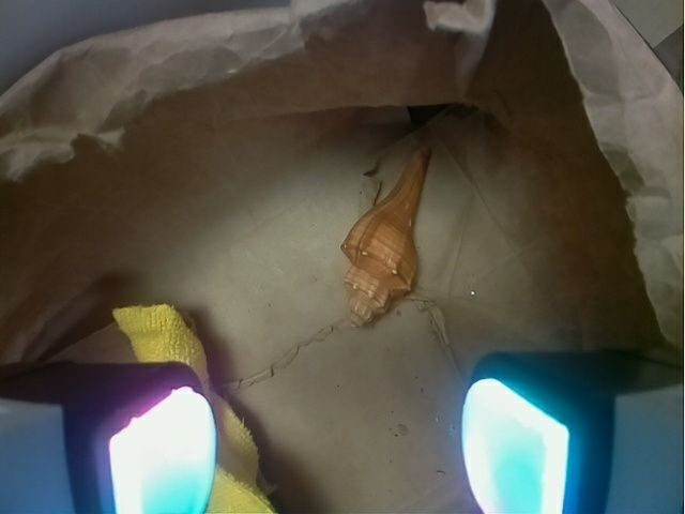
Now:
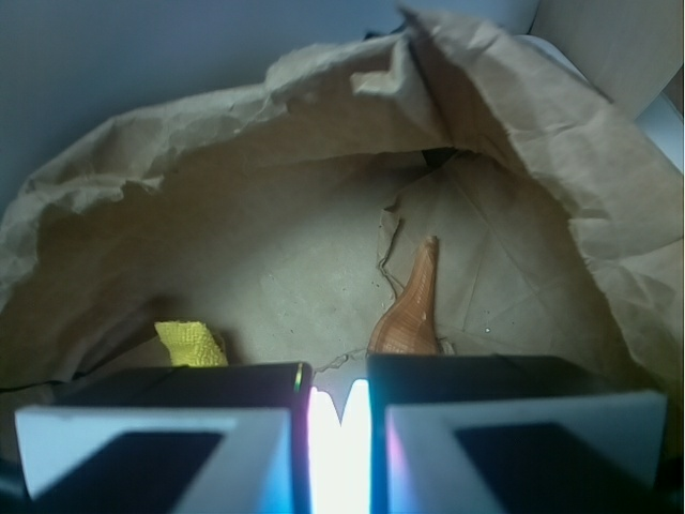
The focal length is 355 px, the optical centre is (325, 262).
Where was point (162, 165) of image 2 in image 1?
[123, 114]
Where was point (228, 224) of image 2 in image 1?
[189, 187]
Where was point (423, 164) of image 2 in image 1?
[406, 121]
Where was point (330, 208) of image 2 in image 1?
[306, 167]
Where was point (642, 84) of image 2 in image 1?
hidden
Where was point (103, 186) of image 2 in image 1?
[46, 143]
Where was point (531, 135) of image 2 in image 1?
[606, 100]
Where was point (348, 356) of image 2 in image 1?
[333, 327]
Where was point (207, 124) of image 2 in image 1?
[192, 61]
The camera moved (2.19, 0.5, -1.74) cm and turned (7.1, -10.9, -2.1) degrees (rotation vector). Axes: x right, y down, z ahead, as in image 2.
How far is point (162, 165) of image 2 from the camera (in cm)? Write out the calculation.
In image 1: (123, 114)
Lens distortion: too large to triangulate
Depth ≈ 11.2 cm
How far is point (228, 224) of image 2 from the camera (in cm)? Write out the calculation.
In image 1: (189, 187)
Lens distortion: small
Without the rotation = (189, 187) rotated by (-7.1, 10.9, 2.1) degrees = (266, 231)
Parallax in x = 266 - 228 = 38 px
Pixels from centre = 266 - 325 = -59 px
Depth = (focal length * move right - pixels from centre * move ahead) / parallax = (355 * 2.19 - (-59) * (-1.74)) / 38 = (777.45 - 102.66) / 38 = 674.79 / 38 = 17.8 cm
